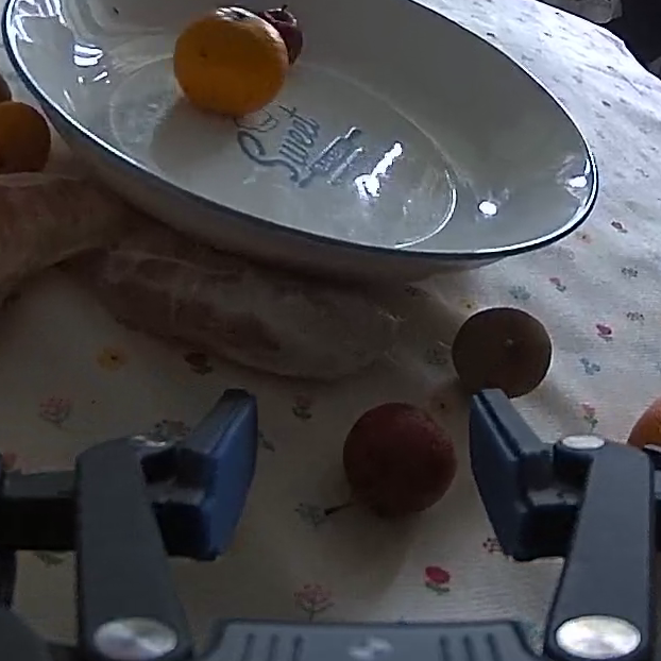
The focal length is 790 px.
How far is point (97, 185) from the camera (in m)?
0.21
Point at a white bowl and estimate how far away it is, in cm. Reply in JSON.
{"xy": [485, 105], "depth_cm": 31.6}
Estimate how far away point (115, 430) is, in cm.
16.9
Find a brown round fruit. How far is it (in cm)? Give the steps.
Pixel: (503, 351)
Edge pixels: (451, 352), (552, 352)
Span in the image = 552 - 451 = 101 px
Actual span ≈ 2.9 cm
Distance = focal length * actual span / span in the image = 790 * 2.9 / 101 = 22.7 cm
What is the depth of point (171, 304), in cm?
19.0
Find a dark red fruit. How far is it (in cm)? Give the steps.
Pixel: (400, 459)
Edge pixels: (360, 504), (434, 418)
Span in the image = sqrt((434 - 360)^2 + (504 - 418)^2) = 113 px
Actual span ≈ 2.6 cm
Distance = focal length * actual span / span in the image = 790 * 2.6 / 113 = 18.2 cm
